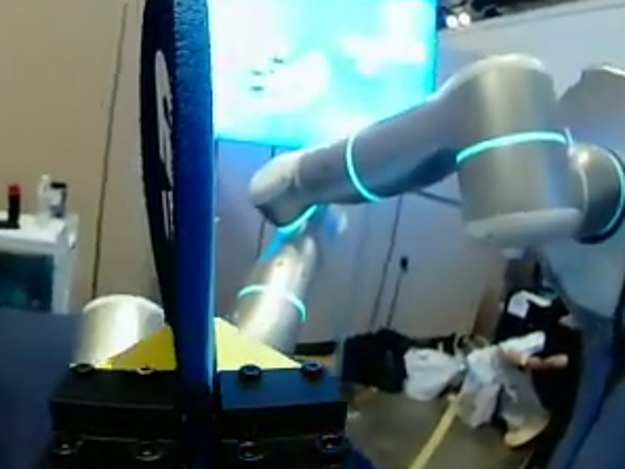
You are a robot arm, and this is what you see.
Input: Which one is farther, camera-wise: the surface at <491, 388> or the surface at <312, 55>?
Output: the surface at <491, 388>
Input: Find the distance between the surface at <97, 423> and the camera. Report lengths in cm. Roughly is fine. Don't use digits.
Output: seven centimetres
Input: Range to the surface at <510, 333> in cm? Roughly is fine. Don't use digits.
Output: two hundred forty-eight centimetres
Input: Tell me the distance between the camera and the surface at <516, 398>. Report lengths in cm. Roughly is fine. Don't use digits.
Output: one hundred ninety-five centimetres
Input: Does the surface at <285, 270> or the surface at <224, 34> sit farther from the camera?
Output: the surface at <224, 34>
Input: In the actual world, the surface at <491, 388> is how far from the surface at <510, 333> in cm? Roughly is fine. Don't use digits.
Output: fifty-six centimetres
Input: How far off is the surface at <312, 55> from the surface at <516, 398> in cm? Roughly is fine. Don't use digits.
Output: one hundred eighty-five centimetres
